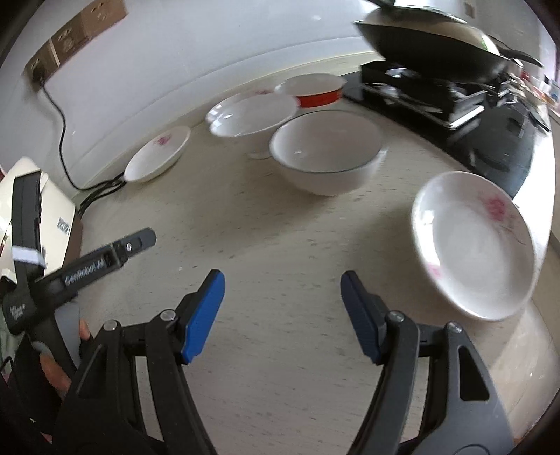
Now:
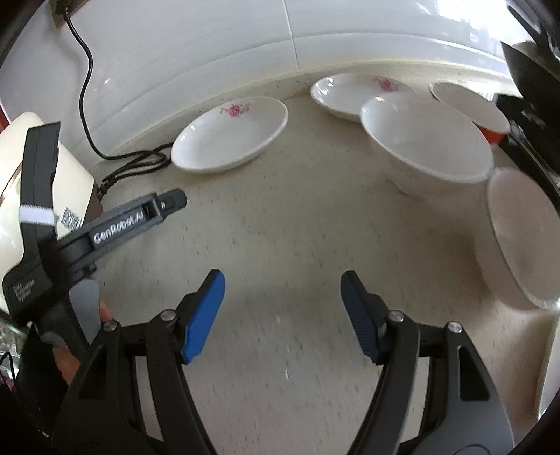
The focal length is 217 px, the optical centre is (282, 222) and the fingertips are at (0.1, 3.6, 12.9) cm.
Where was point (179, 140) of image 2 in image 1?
[128, 168]
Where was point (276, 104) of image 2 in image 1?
[184, 130]
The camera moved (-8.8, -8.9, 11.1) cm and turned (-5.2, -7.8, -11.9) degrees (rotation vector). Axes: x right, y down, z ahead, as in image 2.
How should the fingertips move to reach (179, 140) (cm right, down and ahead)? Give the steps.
In image 1: (128, 168)
Lens distortion: too large to triangulate
Estimated depth ~ 25.6 cm
Right of the camera ~ -14.1 cm
Down from the camera ~ -11.1 cm
From the fingertips = (right, down, depth) - fingertips = (-14.1, -11.1, 25.6) - (0.1, 3.6, 12.9) = (-14.2, -14.7, 12.7) cm
Between the fingers? no
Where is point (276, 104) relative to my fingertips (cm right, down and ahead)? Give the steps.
In image 1: (184, 130)
Lens distortion: too large to triangulate
Estimated depth ~ 28.0 cm
Right of the camera ~ -0.9 cm
Down from the camera ~ -17.1 cm
From the fingertips = (right, down, depth) - fingertips = (-0.9, -17.1, 28.0) - (0.1, 3.6, 12.9) = (-1.0, -20.7, 15.1) cm
Between the fingers? no
